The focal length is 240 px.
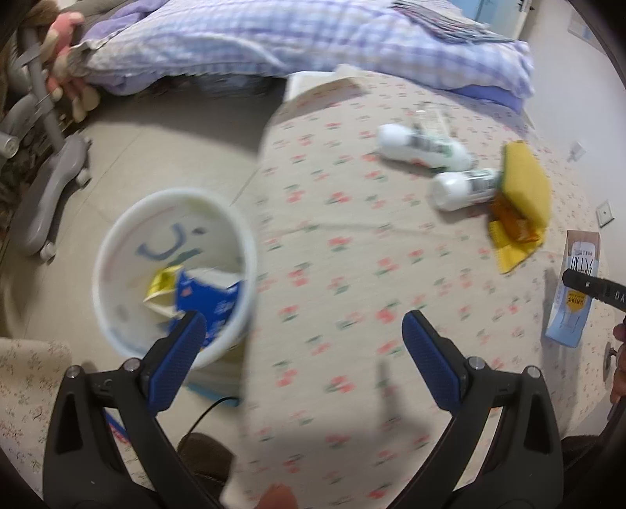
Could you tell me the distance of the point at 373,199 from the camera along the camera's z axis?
21.2 cm

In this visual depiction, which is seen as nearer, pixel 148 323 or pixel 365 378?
pixel 365 378

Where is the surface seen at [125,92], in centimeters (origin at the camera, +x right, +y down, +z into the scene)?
(-78.9, -68.2, 67.8)

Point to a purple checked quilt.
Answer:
(273, 39)

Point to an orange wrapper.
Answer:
(513,221)

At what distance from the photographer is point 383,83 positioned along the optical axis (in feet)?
1.004

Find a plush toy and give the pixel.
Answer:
[66,47]

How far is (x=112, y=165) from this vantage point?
65.6 cm

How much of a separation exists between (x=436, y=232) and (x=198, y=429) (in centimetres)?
55.8

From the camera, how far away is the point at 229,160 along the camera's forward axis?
2.116ft

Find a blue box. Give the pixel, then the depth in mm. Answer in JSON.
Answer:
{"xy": [207, 297], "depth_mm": 266}

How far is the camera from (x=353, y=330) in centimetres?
16.7

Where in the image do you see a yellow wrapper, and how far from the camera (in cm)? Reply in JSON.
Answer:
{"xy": [162, 282], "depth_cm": 28.5}

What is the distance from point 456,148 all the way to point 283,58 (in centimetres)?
41.1

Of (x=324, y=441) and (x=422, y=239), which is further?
(x=422, y=239)

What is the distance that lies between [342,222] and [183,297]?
0.670ft

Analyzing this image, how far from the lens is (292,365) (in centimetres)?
16.2

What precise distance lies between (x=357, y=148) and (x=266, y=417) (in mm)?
265

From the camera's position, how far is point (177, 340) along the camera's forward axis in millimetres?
78

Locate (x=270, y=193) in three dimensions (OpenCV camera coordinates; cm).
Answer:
(-3.2, -5.1, 22.5)

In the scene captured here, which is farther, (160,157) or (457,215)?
(160,157)

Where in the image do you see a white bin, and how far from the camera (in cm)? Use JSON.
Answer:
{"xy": [117, 243], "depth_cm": 21.2}

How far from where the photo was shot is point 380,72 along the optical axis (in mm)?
332
